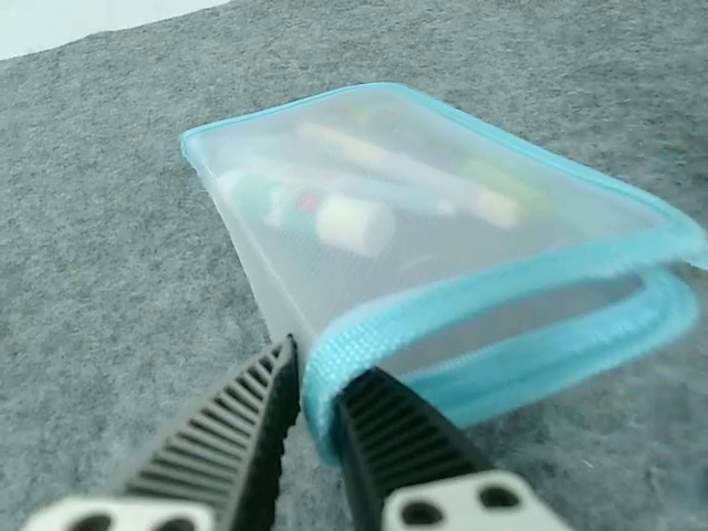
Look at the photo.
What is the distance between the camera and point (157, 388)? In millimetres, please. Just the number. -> 206
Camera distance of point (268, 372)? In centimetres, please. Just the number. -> 11.4
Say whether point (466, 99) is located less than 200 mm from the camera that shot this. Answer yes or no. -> No
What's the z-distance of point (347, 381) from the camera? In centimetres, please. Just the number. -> 10.8
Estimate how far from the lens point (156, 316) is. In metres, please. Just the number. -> 0.226
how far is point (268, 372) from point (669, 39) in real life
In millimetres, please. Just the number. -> 312
